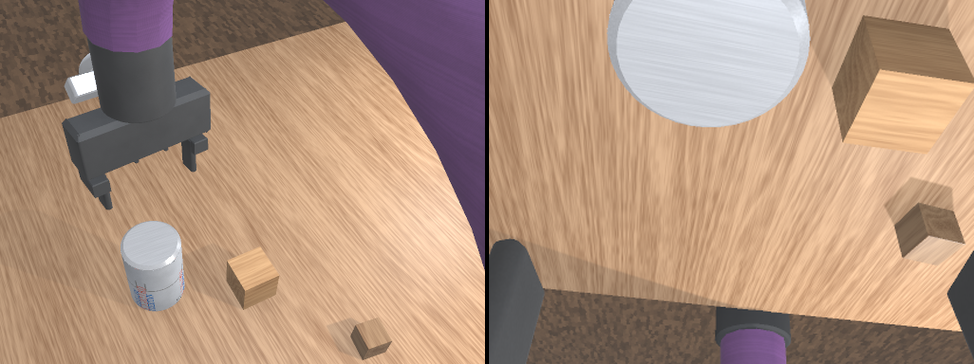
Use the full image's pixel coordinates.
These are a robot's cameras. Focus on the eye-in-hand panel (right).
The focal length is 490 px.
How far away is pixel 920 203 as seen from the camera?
0.41 meters

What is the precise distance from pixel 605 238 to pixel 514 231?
86mm

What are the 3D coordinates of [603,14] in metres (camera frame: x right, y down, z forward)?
(-0.075, -0.098, 0.286)

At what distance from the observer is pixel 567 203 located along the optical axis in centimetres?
41.7

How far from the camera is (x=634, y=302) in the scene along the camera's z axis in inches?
86.68

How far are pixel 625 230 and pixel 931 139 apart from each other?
0.27 metres

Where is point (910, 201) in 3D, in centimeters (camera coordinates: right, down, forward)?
(14.6, 1.6, 41.2)

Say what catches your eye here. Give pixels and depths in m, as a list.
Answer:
- cube (899,85): 0.262 m
- block (929,235): 0.391 m
- can (709,20): 0.169 m

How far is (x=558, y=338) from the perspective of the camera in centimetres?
251.9

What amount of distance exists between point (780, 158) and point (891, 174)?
0.09 meters

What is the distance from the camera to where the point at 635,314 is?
228.9 cm

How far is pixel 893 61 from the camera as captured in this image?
0.26 meters

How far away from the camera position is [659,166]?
15.02 inches

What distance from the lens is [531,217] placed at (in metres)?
0.43
